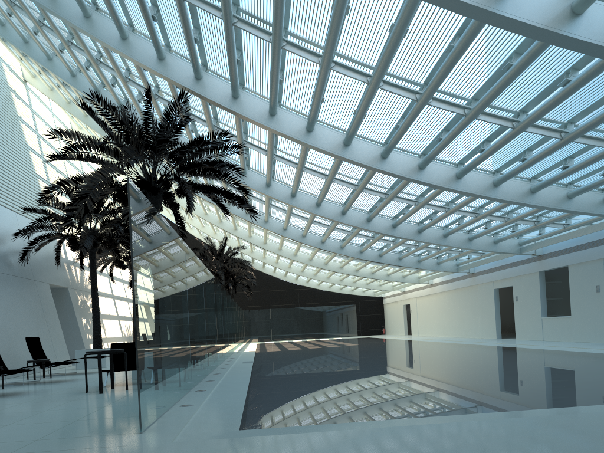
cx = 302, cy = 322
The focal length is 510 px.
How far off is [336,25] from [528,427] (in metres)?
6.71

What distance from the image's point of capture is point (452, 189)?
41.2ft

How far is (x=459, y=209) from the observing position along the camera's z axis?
15.1 m

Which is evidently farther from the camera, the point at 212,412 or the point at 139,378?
the point at 212,412

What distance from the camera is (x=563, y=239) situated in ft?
53.7

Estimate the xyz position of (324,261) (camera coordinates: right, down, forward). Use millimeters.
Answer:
(1320, -3650, 30677)

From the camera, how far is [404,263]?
24869mm

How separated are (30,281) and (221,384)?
11589 millimetres

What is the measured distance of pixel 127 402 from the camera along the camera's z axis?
7.84 metres

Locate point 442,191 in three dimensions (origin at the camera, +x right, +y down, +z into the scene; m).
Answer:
(3.76, -3.50, 13.76)

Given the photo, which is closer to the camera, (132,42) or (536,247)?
(132,42)

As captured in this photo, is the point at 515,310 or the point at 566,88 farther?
the point at 515,310

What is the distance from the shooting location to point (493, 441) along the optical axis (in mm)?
4123

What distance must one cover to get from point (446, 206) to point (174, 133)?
8.72 meters

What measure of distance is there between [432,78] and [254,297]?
34843 mm

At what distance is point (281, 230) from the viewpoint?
80.1 ft

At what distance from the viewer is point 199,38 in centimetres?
1105

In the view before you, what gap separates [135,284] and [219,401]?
2.74 meters

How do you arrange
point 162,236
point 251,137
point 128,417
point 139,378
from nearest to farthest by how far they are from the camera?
point 139,378 < point 128,417 < point 162,236 < point 251,137

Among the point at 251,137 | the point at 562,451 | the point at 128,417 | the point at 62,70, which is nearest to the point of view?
the point at 562,451

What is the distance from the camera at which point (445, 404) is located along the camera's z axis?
20.6 feet

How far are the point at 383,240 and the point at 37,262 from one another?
1361 centimetres

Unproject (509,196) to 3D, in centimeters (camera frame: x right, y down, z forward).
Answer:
(511, -310, 1268)
